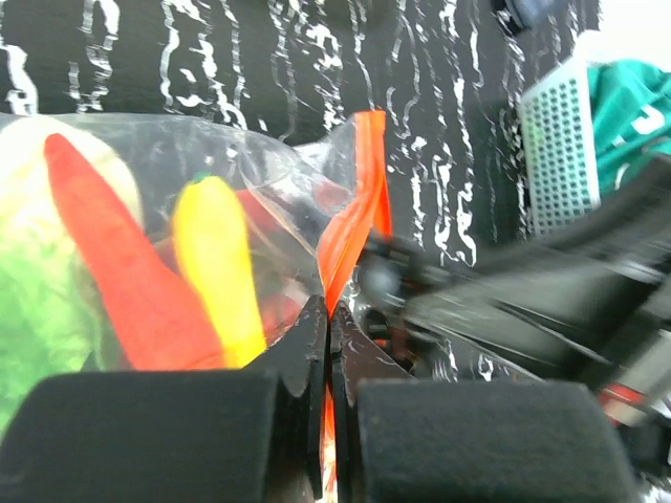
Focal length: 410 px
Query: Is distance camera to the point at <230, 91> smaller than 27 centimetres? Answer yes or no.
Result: No
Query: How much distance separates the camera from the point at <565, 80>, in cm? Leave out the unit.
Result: 46.3
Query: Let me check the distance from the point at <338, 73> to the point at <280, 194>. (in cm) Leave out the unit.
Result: 13.8
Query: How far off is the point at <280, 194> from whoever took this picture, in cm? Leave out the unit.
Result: 36.1
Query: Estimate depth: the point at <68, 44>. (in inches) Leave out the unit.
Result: 11.0
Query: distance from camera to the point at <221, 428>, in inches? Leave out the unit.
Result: 1.2
